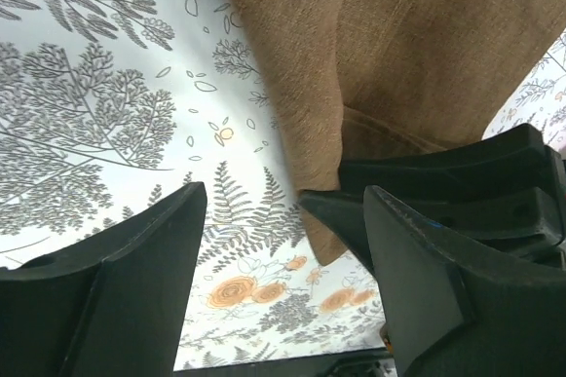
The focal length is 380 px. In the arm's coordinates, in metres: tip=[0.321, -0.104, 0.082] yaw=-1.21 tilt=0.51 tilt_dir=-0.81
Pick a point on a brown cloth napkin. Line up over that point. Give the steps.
Brown cloth napkin: pixel (396, 23)
Going straight down, the gripper lands at: (225, 109)
Error right in the picture ≈ 0.097 m
Error up in the picture ≈ 0.031 m
Picture right, in the arm's axes = (cos(yaw), sin(yaw)) = (cos(-1.21), sin(-1.21)) = (0.353, -0.936)
Picture up, in the arm's axes = (-sin(yaw), cos(yaw)) = (0.936, 0.353)
Move = error right × picture right + error up × picture up = 0.097 × (0.353, -0.936) + 0.031 × (0.936, 0.353) = (0.063, -0.080) m
New position = tip + move = (0.321, -0.104) + (0.063, -0.080) = (0.384, -0.184) m
Length of the move = √(0.063² + (-0.080)²) = 0.102 m
Lined up to begin with (within 0.02 m)? 0.102 ≥ 0.02, so no
